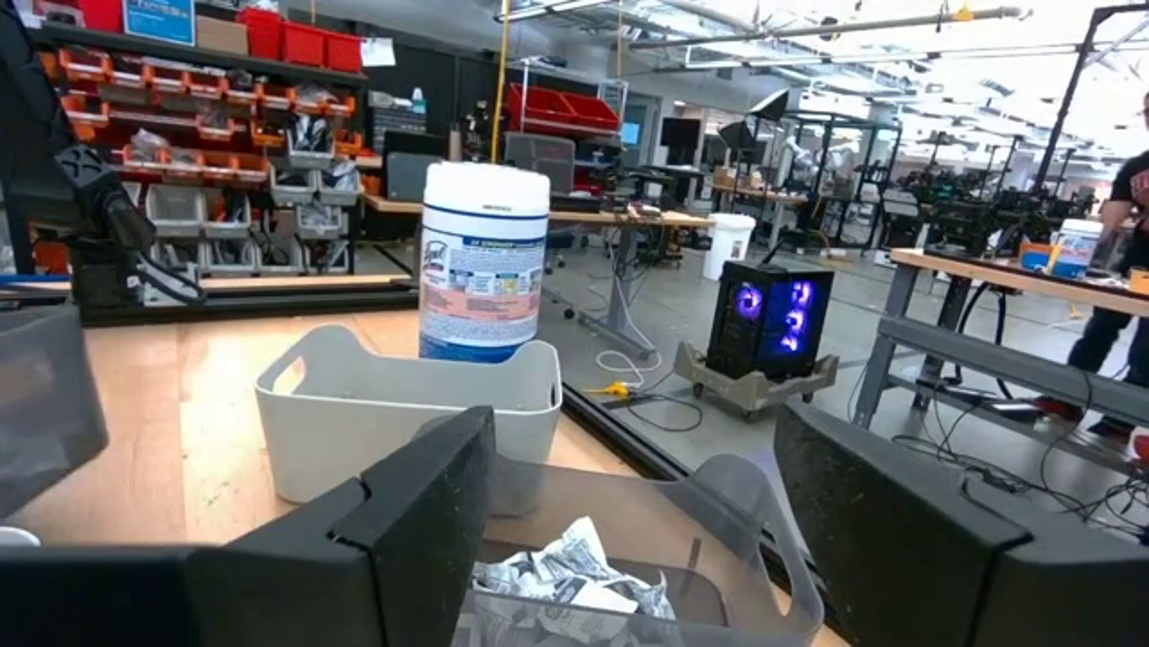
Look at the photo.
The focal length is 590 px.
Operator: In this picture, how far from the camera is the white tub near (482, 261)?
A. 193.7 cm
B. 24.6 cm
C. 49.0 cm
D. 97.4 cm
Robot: C.
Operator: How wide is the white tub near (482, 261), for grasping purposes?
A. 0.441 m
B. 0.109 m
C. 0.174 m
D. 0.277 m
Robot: B.
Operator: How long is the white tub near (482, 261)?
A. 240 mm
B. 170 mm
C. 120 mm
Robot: B.
